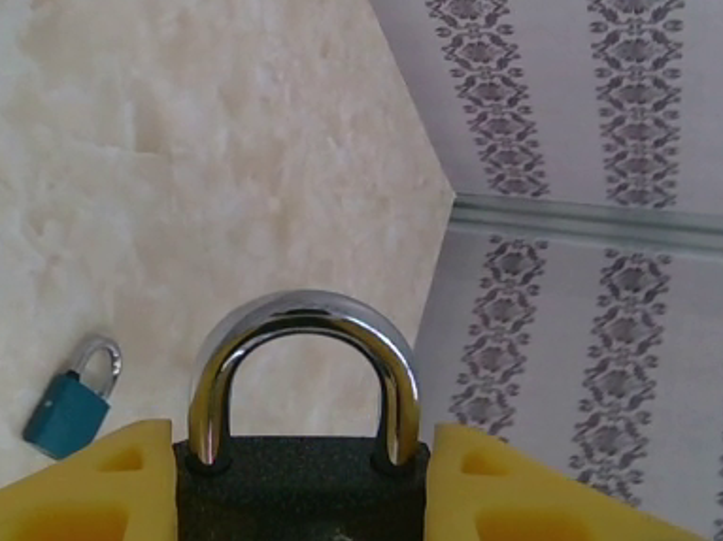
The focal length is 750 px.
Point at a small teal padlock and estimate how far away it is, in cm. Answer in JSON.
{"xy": [68, 415], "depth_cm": 35.3}
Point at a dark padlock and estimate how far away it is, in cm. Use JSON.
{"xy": [299, 524], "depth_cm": 8.4}
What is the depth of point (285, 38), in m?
0.517
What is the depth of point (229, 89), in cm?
46.5
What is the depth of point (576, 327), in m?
0.821
